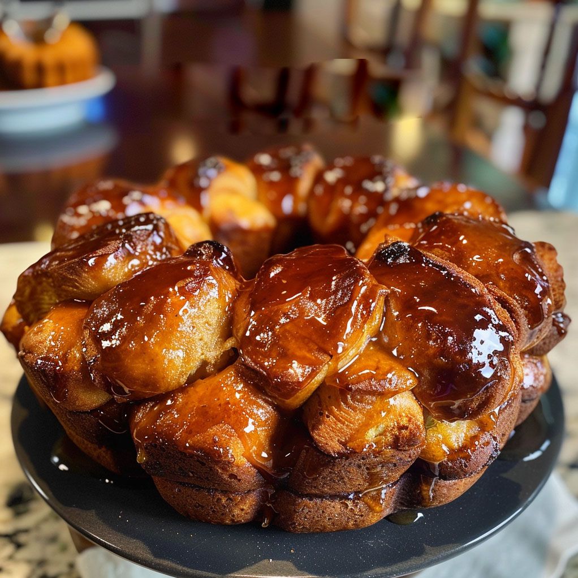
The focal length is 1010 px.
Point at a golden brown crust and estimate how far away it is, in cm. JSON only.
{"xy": [297, 340], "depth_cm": 43.4}
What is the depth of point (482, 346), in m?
0.434
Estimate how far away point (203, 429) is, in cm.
43.8
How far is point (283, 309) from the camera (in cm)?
44.2
